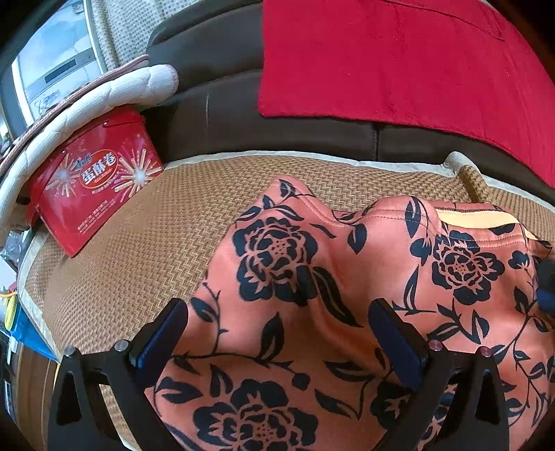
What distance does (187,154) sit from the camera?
450 mm

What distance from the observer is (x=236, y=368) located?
0.402 feet

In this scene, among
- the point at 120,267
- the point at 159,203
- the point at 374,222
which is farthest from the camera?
the point at 159,203

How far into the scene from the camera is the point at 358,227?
0.544 feet

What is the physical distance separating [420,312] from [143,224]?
35.9 cm

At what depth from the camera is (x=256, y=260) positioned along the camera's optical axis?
0.537 feet

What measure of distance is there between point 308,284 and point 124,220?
0.354m

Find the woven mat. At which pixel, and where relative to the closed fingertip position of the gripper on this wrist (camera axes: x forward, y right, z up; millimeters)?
[121,270], offset (97, -206, -12)

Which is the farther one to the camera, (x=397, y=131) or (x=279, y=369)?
(x=397, y=131)

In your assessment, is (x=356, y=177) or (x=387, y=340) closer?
(x=387, y=340)

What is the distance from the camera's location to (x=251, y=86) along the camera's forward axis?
13.40 inches

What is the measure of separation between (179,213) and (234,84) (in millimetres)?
293

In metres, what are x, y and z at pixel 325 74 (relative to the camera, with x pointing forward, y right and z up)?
(0.283, 0.086, 0.280)

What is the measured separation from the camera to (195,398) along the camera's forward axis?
0.104 m

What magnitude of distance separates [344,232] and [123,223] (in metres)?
0.357

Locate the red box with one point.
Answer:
(93,184)

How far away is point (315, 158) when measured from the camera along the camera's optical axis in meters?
0.329

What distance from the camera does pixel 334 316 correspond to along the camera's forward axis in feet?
0.438

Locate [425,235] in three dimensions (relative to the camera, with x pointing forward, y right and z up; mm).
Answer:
(145, 123, 1)

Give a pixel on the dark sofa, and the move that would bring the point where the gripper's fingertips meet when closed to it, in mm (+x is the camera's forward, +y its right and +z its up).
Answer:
(242, 121), offset (244, -66, 259)
